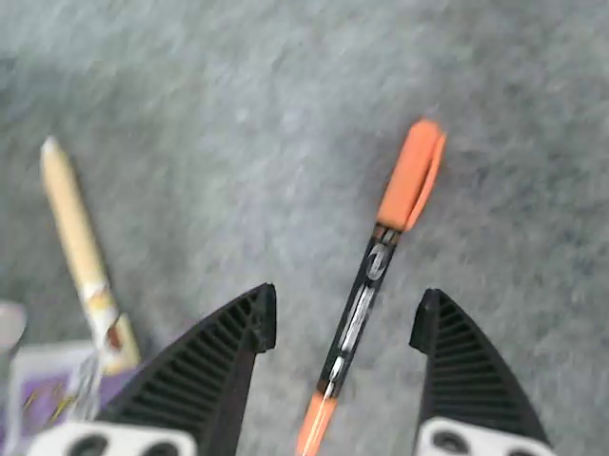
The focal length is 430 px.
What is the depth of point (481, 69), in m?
0.18
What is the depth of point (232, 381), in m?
0.09
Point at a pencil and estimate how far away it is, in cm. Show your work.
Location: (81, 246)
Edges: (48, 137), (123, 369)
Apparent span = sqrt((123 - 48)**2 + (369 - 137)**2) = 244 px
Actual span ~ 11.7 cm
Depth = focal length * actual span / apparent span = 430 * 11.7 / 244 = 20.6 cm
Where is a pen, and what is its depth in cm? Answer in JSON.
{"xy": [375, 275], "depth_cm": 18.1}
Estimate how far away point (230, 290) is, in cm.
19.4
